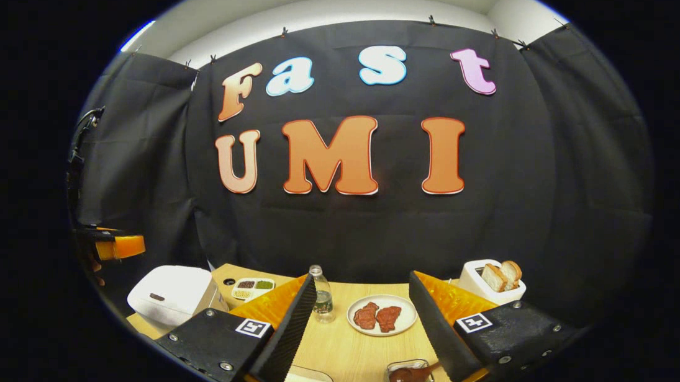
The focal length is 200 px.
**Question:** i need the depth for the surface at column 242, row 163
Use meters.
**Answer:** Measured from the camera, the surface at column 242, row 163 is 0.825 m away.

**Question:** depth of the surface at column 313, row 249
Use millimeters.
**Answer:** From the viewpoint of this photo, the surface at column 313, row 249 is 814 mm away.

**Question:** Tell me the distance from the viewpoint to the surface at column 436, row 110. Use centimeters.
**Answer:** The range from the camera to the surface at column 436, row 110 is 60.8 cm.

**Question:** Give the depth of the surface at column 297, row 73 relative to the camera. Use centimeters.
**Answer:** Measured from the camera, the surface at column 297, row 73 is 70.0 cm away.

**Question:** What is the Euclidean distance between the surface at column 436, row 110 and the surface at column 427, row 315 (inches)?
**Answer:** Between the surface at column 436, row 110 and the surface at column 427, row 315, the distance is 28.8 in.

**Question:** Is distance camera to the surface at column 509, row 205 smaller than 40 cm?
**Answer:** No

